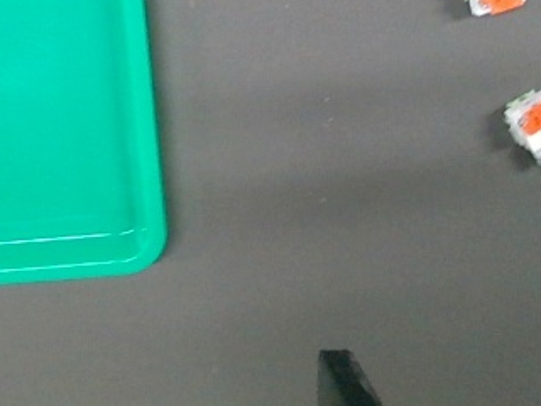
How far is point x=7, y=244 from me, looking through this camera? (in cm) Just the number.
53.9
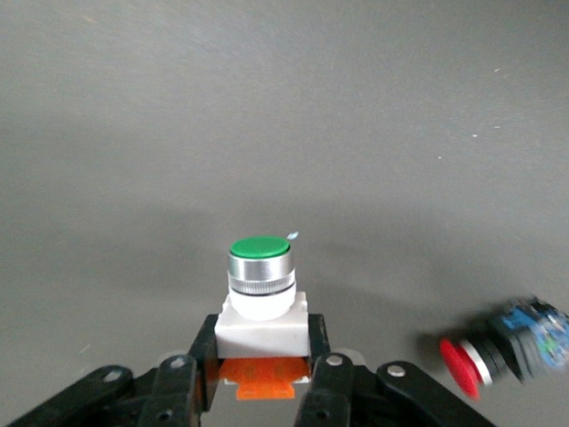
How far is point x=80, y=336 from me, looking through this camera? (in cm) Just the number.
25.2
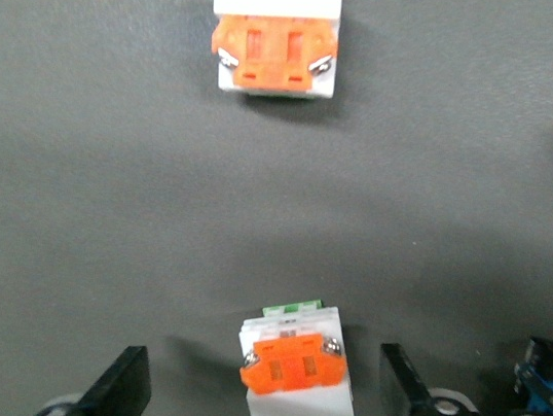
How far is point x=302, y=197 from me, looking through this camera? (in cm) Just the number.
15.1
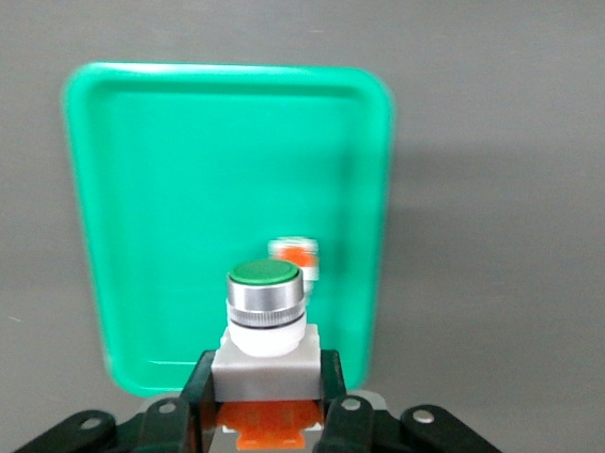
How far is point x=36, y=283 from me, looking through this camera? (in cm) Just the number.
41.4
